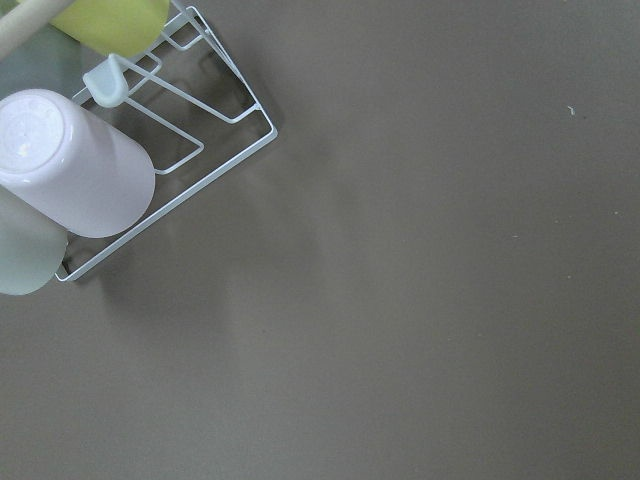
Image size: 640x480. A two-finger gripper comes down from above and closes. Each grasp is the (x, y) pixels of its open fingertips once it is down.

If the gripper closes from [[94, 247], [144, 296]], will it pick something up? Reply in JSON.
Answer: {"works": false, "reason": "off_balance"}

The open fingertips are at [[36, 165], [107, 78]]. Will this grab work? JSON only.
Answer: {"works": false, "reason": "finger_hits_object"}

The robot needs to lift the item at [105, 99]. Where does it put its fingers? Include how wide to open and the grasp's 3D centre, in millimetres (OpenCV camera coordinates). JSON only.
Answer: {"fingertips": [[119, 139], [160, 54]], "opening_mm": 54, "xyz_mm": [-104, -83, 267]}

